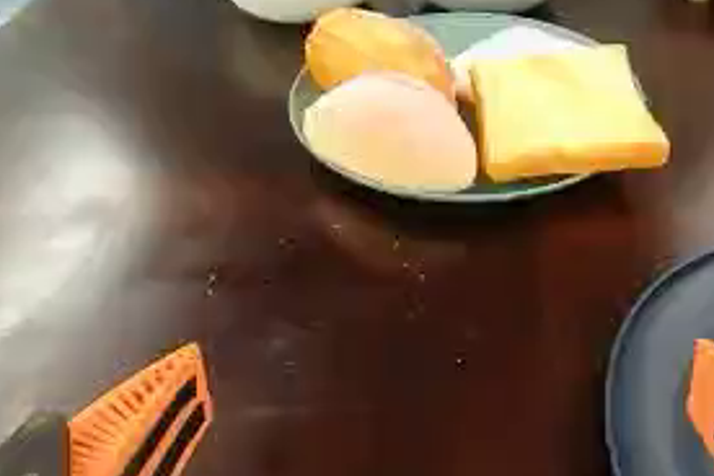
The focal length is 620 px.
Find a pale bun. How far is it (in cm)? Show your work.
Location: (381, 125)
Edge pixels: (303, 131), (469, 131)
Size in the image = 469 - 303 = 166 px
Physical size ≈ 10.2 cm
Depth = focal length · physical size / size in the image = 620 · 10.2 / 166 = 38.1 cm
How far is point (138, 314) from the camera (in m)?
0.322
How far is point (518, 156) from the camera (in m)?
0.370
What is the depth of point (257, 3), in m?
0.545
